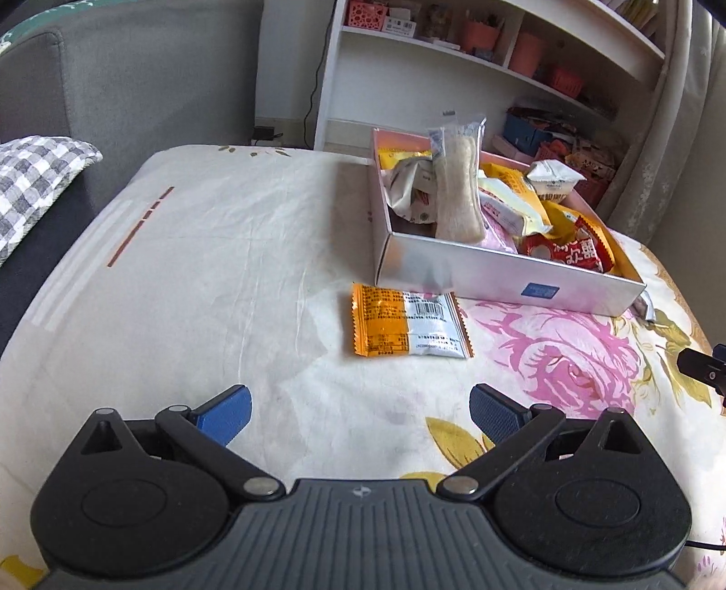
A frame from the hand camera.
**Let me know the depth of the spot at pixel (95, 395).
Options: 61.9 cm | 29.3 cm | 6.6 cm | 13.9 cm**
13.9 cm

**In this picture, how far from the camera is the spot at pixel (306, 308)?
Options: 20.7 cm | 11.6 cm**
20.7 cm

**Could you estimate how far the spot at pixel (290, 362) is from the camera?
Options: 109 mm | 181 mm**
181 mm

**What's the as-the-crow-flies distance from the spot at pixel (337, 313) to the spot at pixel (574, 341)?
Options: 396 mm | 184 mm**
184 mm

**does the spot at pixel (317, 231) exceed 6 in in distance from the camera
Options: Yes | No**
Yes

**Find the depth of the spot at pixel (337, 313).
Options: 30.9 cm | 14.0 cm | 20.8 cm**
20.8 cm

